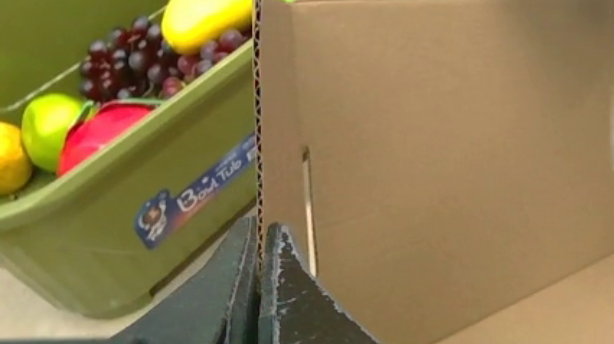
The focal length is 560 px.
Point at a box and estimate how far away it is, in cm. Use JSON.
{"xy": [503, 108], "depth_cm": 30.7}
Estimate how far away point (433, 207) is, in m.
0.29
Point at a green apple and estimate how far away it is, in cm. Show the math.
Location: (51, 114)
Opposite edges: (32, 160), (60, 93)
Apparent span = √((60 − 32)² + (160 − 93)²) = 73 px
True span ≈ 6.1 cm
Distance from the camera = focal length × true span / apparent span = 560 × 6.1 / 73 = 46.8 cm
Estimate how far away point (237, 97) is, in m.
0.38
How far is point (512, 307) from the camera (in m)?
0.35
